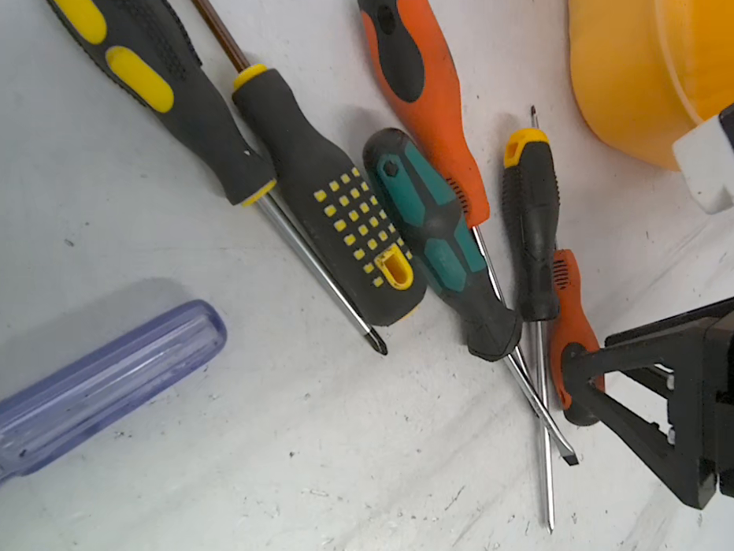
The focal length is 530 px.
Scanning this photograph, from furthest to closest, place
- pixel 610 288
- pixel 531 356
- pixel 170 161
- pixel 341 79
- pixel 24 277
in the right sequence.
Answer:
pixel 610 288 > pixel 531 356 > pixel 341 79 > pixel 170 161 > pixel 24 277

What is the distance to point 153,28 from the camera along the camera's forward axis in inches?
6.28

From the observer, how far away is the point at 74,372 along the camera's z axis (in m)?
0.156

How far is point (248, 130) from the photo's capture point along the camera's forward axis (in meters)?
0.191

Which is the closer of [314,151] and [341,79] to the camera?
[314,151]

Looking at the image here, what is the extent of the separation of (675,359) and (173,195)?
184 millimetres

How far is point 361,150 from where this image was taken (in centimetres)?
22.0

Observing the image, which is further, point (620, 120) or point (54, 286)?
point (620, 120)

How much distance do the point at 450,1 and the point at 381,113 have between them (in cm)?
7.2

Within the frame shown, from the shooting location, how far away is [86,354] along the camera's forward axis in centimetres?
16.7

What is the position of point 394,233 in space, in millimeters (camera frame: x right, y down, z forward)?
(12, -14, 194)

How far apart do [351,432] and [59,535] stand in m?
0.092

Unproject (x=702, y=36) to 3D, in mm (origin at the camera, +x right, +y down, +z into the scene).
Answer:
(250, -167, 360)

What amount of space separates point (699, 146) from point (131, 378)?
0.197m

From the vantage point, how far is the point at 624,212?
315mm

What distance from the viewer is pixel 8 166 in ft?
0.534

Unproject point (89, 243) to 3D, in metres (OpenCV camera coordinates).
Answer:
(-0.078, -0.008, 0.170)

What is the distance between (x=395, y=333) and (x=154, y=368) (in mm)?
93

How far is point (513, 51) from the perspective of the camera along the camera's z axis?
10.76 inches

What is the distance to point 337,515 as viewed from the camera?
201 millimetres

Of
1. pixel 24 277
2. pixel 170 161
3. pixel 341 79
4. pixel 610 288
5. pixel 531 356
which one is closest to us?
pixel 24 277

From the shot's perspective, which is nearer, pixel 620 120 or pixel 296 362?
pixel 296 362

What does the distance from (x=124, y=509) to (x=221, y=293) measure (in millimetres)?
66
